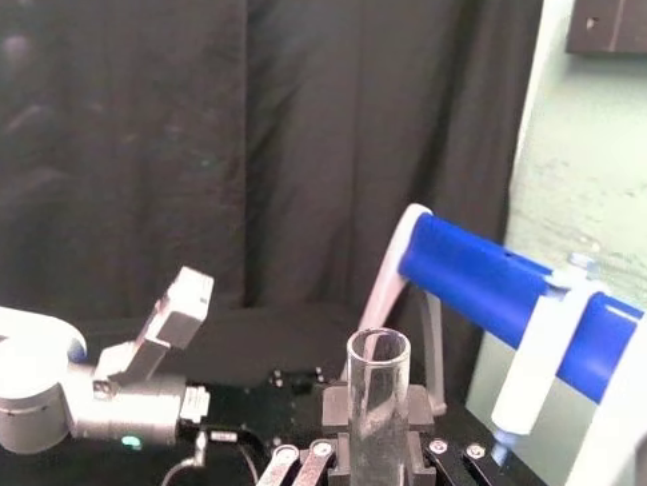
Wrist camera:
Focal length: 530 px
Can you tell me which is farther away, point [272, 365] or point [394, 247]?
Point [272, 365]
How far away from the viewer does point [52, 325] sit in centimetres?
46.2 centimetres
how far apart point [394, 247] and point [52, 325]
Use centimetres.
33.9 centimetres
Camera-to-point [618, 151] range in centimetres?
78.5 centimetres
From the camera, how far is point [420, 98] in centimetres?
88.4 centimetres
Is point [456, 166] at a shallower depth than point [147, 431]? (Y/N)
N
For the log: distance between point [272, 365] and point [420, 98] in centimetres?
50.0 centimetres
